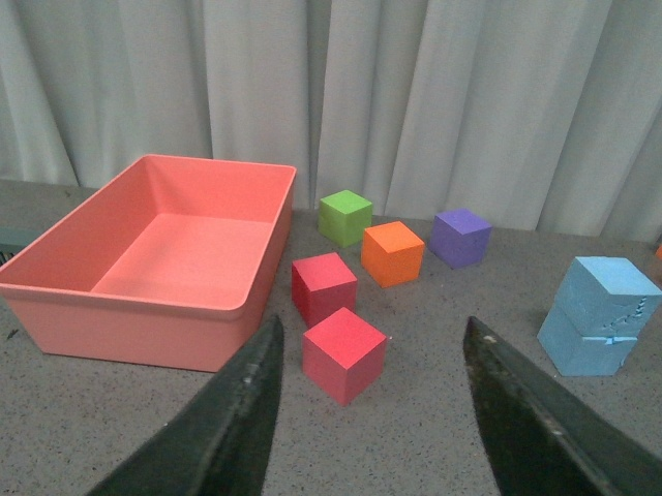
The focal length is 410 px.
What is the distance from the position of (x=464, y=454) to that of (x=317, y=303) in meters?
0.209

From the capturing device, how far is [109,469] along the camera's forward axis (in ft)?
1.118

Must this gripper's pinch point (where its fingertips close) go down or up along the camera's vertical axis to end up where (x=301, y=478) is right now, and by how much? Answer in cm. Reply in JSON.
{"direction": "down", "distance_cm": 16.8}

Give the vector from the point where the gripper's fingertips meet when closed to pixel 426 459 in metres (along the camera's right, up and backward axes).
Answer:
(0.077, -0.161, -0.262)

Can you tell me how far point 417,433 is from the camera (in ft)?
1.260

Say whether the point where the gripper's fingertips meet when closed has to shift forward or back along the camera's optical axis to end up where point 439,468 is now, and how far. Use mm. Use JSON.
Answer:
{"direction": "forward", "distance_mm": 256}

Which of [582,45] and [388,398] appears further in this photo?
[582,45]

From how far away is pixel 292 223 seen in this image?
27.51 inches

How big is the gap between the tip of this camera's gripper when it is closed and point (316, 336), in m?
0.305

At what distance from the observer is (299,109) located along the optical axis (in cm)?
64.5

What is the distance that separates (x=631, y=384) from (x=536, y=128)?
14.49 inches

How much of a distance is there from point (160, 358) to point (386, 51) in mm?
510

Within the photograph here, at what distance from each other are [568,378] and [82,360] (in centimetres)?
52.3

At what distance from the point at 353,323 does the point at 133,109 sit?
56.1 cm

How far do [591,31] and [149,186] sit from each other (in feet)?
2.192

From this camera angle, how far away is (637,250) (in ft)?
2.263

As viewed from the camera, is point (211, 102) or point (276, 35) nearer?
point (276, 35)

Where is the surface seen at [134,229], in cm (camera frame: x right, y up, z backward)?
(-29.2, 3.6, -61.6)

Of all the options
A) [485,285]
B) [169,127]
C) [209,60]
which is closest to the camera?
[485,285]

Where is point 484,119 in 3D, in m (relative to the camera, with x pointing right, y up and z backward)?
(0.237, 0.207, -0.630)

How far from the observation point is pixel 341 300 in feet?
1.576

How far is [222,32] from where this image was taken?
1.964ft

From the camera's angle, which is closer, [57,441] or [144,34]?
[57,441]

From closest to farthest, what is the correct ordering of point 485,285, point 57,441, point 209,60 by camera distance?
point 57,441 → point 485,285 → point 209,60

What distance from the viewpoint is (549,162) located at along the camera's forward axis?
65.1 centimetres

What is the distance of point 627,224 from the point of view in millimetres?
716

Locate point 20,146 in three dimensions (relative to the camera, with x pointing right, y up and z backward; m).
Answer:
(-0.555, 0.193, -0.732)
